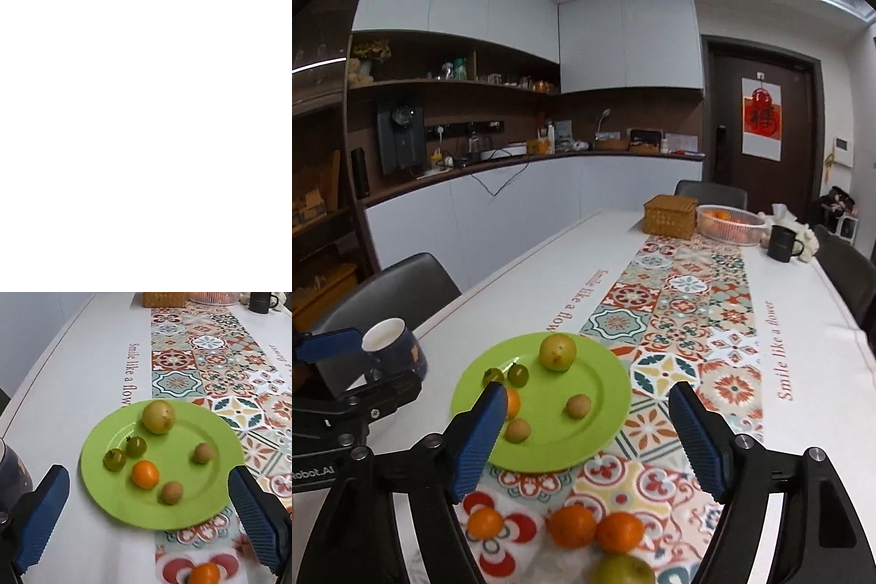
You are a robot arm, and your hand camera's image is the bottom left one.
Edge to edge, how wide is the yellow-green pear at pixel (x=158, y=416)? No need to be exact. 5 centimetres.
Can you estimate how far the yellow-green pear at pixel (x=158, y=416) is from the black mug at pixel (x=261, y=300)? No need to be exact. 74 centimetres.
